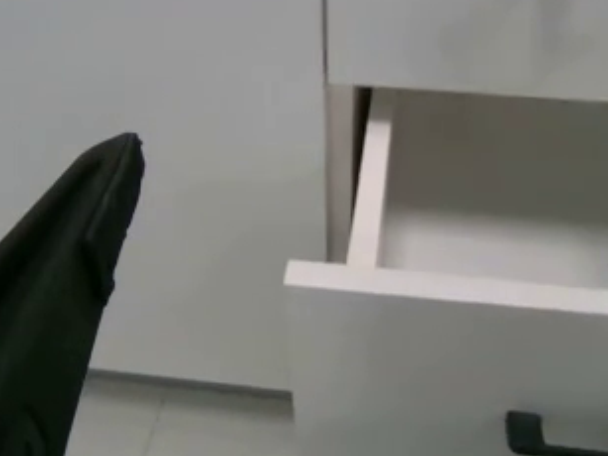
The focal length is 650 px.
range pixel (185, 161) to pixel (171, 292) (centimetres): 17
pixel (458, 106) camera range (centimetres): 70
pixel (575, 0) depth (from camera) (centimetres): 39
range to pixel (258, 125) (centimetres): 49
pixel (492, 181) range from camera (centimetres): 62
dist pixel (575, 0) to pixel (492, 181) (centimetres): 26
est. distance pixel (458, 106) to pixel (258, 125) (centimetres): 30
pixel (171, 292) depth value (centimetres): 65
